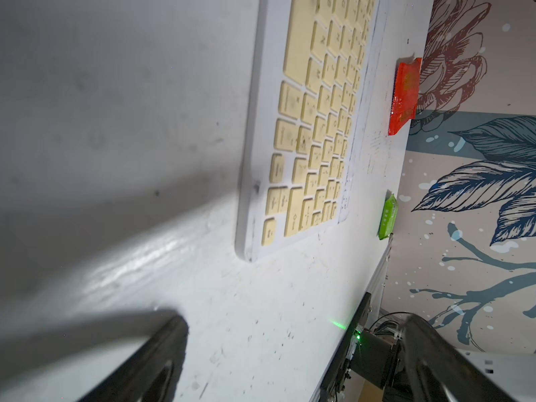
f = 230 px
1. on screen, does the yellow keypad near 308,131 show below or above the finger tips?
above
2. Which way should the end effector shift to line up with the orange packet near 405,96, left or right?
right
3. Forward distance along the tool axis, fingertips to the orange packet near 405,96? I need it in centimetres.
roughly 27.3 cm
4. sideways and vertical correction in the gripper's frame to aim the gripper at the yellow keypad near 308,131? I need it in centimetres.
0.9 cm right and 5.8 cm up
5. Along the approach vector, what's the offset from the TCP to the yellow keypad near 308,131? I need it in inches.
roughly 3.2 in
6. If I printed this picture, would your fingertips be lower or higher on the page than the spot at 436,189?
lower
